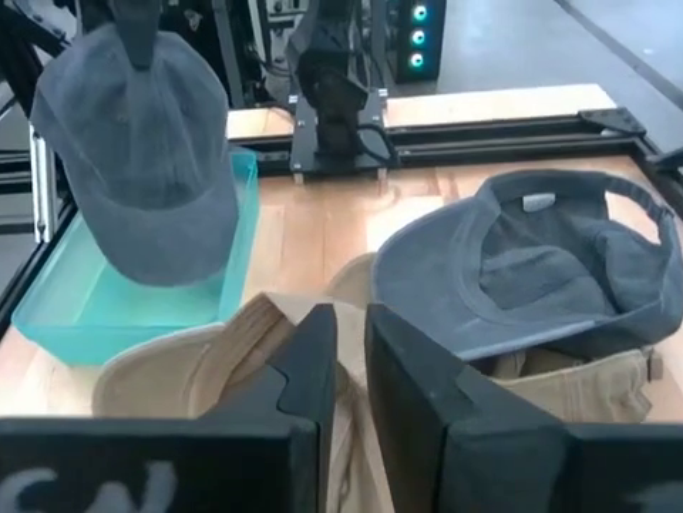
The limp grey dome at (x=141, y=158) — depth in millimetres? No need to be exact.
342 mm.

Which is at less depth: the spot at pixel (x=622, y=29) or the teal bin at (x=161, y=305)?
The teal bin at (x=161, y=305).

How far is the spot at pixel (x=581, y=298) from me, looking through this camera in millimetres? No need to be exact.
388 mm.

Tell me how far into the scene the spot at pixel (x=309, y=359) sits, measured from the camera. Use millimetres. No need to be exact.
76 mm.

